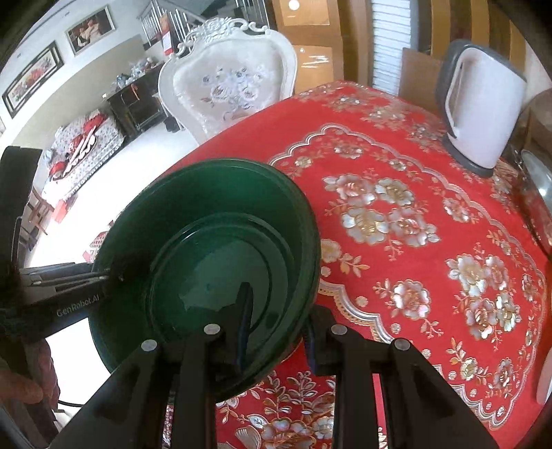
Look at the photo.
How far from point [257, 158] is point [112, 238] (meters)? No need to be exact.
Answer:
0.26
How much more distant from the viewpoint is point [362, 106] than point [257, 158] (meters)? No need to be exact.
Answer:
0.06
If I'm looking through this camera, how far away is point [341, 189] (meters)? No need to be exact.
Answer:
0.28
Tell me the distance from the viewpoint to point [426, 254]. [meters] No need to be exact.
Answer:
0.21
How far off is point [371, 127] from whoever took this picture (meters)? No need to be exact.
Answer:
0.35
